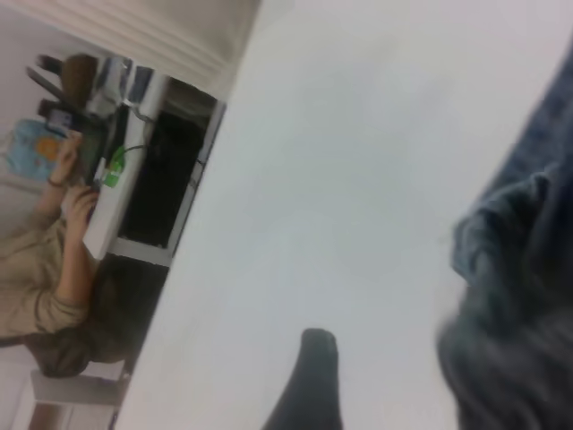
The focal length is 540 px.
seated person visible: Y.
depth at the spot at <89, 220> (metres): 1.63
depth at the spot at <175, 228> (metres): 1.59
